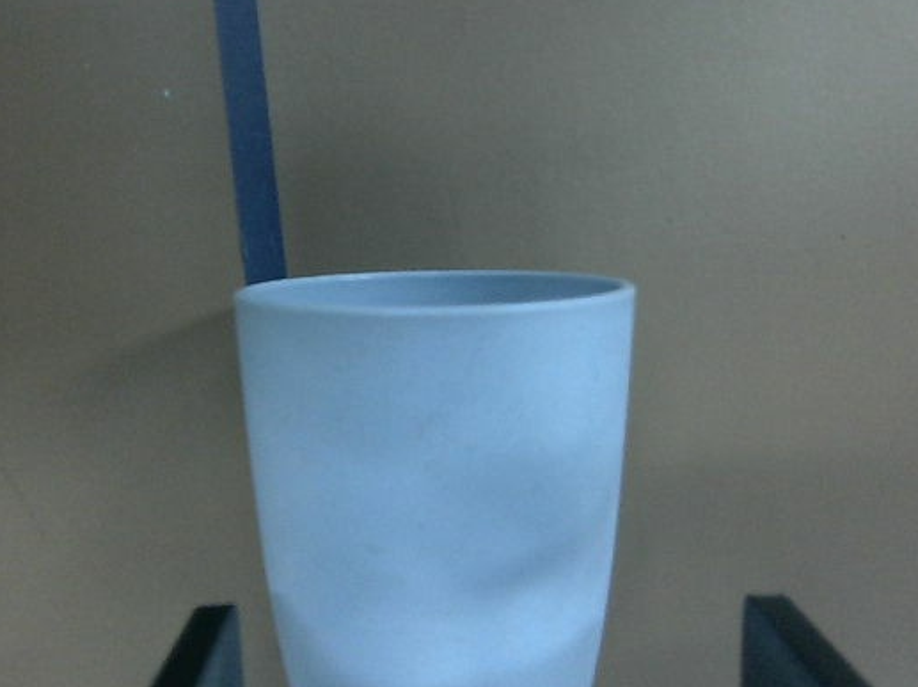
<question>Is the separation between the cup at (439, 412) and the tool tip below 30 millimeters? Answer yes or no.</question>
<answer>No.</answer>
